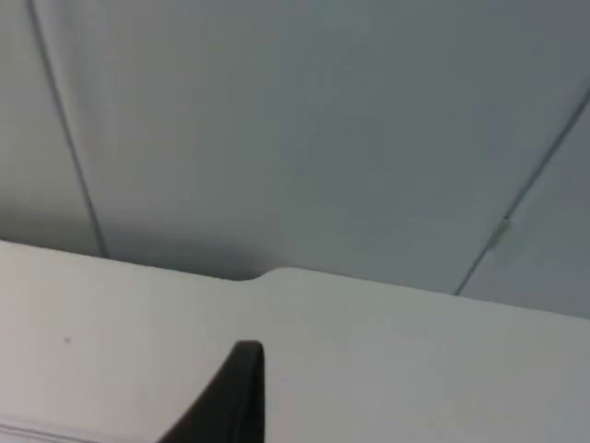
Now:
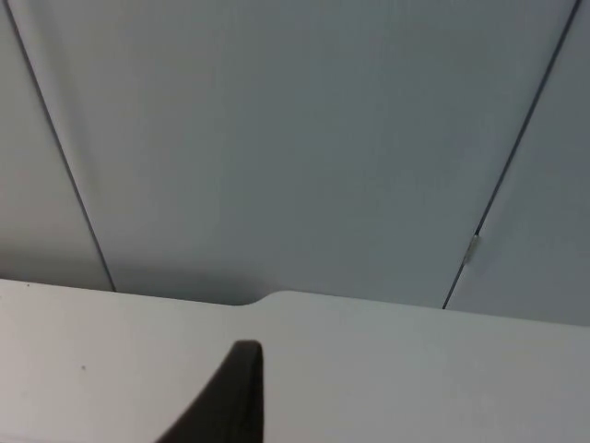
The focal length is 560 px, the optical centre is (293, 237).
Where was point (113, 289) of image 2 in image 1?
[105, 254]
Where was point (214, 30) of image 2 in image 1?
out of view
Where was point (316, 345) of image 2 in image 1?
[320, 328]
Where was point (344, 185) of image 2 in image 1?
[364, 156]
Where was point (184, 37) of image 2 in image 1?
out of view
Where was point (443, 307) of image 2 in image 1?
[458, 293]
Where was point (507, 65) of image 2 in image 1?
[567, 26]
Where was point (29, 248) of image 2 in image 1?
[15, 208]
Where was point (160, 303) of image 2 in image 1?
[154, 274]
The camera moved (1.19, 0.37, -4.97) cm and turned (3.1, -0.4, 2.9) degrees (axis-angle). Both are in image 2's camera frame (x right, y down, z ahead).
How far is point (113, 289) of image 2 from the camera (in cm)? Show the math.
In image 1: (105, 254)
Lens distortion: small
With the camera's turn undone = (105, 254) rotated by (-3.1, 0.4, -2.9) degrees = (111, 294)
Disparity in y = 294 - 289 = 5 px, too small to triangulate
Estimated depth ≈ 72.5 cm
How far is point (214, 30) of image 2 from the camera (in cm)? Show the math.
In image 1: out of view, so can't triangulate
Estimated depth ≈ 41.3 cm
